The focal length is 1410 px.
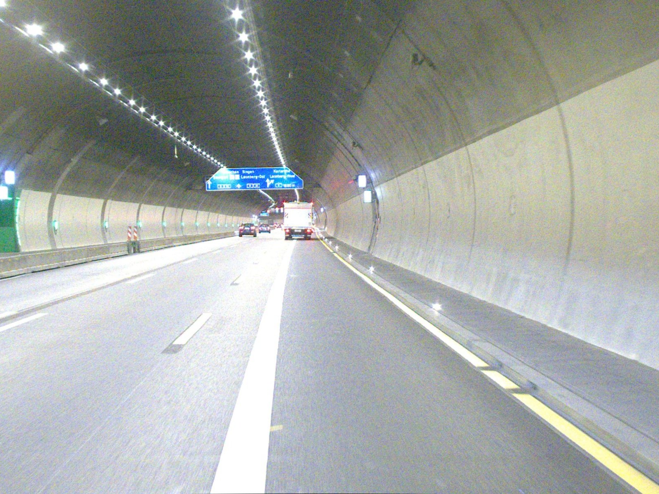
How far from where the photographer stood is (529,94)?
2130cm

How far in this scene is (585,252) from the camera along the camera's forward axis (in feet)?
61.3

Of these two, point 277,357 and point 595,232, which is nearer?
point 277,357

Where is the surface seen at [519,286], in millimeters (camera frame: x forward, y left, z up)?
(23220, -3123, -645)

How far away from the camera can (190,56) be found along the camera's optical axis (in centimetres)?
5673

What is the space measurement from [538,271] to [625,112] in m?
6.14

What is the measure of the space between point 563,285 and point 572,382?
6749 mm

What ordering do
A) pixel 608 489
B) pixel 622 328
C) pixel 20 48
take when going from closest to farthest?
1. pixel 608 489
2. pixel 622 328
3. pixel 20 48

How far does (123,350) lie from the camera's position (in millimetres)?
16424

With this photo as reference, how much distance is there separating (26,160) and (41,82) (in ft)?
33.2

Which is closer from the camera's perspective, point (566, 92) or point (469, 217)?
point (566, 92)

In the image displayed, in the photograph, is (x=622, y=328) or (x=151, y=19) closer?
(x=622, y=328)

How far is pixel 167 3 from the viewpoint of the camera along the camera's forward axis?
140ft

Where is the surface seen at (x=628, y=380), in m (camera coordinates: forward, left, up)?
(13.13, -2.77, -1.23)

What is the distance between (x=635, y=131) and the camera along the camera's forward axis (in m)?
15.8

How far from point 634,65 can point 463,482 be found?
7767 mm

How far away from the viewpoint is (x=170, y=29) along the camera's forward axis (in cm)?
4916

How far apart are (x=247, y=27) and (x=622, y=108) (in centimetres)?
3024

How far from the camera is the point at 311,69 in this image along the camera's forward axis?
4790 cm

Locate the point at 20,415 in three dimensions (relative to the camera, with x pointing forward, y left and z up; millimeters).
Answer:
(10986, 2413, -1312)

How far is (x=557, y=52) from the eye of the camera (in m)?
18.4

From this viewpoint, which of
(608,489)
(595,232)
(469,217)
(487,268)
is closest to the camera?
(608,489)

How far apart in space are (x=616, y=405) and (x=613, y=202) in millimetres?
6148
